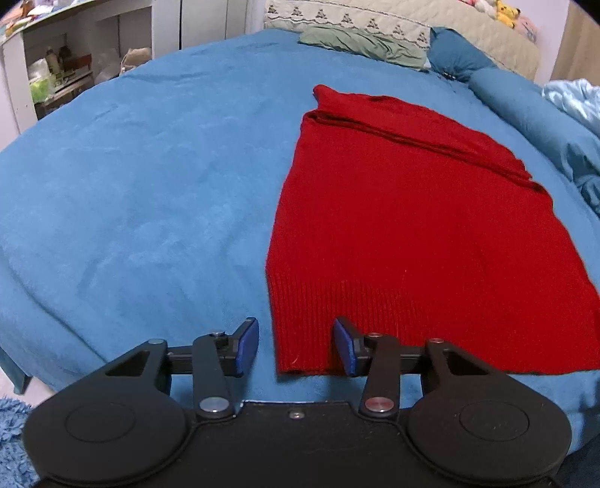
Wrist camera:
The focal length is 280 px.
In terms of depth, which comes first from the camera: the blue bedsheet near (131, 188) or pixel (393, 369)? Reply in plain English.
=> Of the two, the blue bedsheet near (131, 188) and pixel (393, 369), the one nearest the camera is pixel (393, 369).
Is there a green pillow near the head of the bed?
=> Yes, a green pillow lies near the head of the bed.
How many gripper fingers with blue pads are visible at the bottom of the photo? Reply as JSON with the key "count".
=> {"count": 2}
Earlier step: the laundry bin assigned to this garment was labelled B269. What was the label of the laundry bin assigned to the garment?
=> Bin B269
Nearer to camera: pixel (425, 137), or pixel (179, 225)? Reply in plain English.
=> In the comparison between pixel (425, 137) and pixel (179, 225), the closer to the camera is pixel (179, 225).
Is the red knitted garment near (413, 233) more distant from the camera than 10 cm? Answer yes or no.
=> yes
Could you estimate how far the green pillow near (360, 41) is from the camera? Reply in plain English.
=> The camera sees the green pillow near (360, 41) at a depth of 101.4 cm.
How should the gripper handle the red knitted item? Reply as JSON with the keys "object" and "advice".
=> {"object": "red knitted item", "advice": "Pinch an edge gently and lift slowly so the knit does not snag or stretch."}
